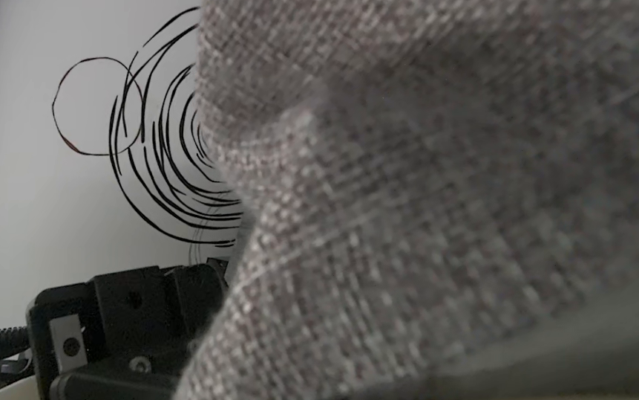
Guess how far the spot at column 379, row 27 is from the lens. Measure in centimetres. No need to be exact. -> Looks like 8 centimetres.
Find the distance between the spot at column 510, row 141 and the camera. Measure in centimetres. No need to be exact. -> It's roughly 7 centimetres from the lens.
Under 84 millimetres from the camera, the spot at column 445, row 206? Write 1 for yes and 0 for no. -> 1
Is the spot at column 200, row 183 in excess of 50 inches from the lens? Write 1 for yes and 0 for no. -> 0
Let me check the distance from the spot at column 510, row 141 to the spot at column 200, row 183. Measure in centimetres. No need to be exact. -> Somewhere around 65 centimetres.
